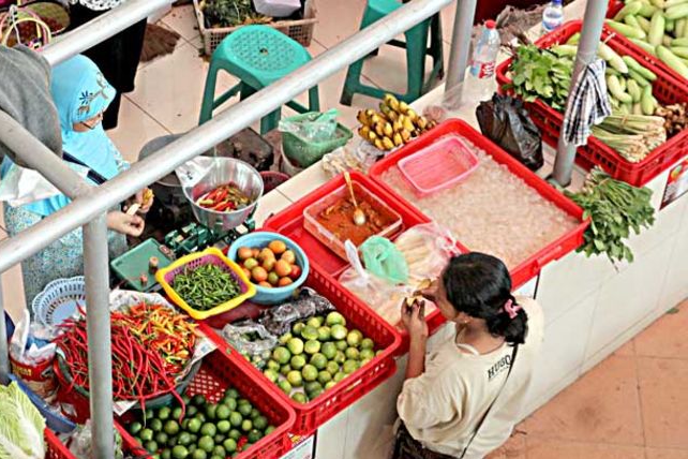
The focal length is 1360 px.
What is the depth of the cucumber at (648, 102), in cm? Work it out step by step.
Endpoints: (643, 88), (653, 114)
Physical span ≈ 11.6 cm
Span in the image = √((653 − 643)² + (114 − 88)²) = 28 px
Distance = focal length × physical span / span in the image = 1360 × 11.6 / 28 = 563.4 cm
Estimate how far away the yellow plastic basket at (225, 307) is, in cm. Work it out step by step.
Endpoints: (174, 304), (236, 263)
Physical span ≈ 26.4 cm
Span in the image = √((236 − 174)² + (304 − 263)²) = 74 px
Distance = focal length × physical span / span in the image = 1360 × 26.4 / 74 = 485.2 cm
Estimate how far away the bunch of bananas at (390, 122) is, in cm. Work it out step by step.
Endpoints: (356, 116), (434, 125)
Physical span ≈ 32.8 cm
Span in the image = √((434 − 356)² + (125 − 116)²) = 79 px
Distance = focal length × physical span / span in the image = 1360 × 32.8 / 79 = 564.7 cm
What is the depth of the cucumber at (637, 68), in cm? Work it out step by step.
Endpoints: (621, 56), (655, 79)
Physical span ≈ 17.9 cm
Span in the image = √((655 − 621)² + (79 − 56)²) = 41 px
Distance = focal length × physical span / span in the image = 1360 × 17.9 / 41 = 593.8 cm
